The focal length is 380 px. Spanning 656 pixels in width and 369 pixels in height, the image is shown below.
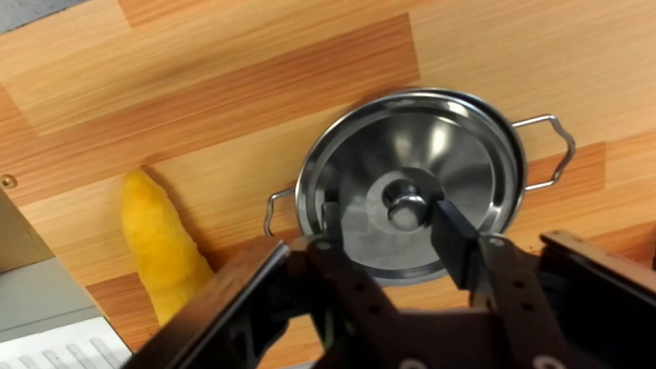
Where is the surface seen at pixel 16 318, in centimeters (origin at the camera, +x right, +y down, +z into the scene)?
(-22.8, 9.8, 27.7)

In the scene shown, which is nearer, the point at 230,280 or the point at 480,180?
the point at 230,280

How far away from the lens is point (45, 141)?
188 millimetres

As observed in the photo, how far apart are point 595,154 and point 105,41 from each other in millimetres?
243

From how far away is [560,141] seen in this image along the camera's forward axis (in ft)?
0.624

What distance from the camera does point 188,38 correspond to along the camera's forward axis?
0.549ft

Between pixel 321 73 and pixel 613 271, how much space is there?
0.431 ft

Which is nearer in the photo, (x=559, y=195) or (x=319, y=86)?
(x=319, y=86)

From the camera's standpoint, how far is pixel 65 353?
0.261m

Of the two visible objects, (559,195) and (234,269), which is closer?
(234,269)

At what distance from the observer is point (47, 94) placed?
0.178 meters

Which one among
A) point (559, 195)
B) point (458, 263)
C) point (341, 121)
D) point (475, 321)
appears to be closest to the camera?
point (475, 321)

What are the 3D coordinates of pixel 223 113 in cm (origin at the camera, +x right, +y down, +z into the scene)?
(-5.0, -3.5, 18.3)

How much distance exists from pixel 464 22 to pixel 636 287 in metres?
0.121

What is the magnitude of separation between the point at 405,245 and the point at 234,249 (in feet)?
0.326

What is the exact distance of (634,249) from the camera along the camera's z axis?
0.219m

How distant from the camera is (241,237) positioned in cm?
21.6

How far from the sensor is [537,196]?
20.4cm

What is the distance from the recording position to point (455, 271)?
0.136 meters

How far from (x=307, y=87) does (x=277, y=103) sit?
0.017 metres

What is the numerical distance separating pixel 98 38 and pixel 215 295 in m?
0.138

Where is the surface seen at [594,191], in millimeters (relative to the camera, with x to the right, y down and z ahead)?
(144, 4, 203)

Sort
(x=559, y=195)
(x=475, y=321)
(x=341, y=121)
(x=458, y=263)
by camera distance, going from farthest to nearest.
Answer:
(x=559, y=195), (x=341, y=121), (x=458, y=263), (x=475, y=321)
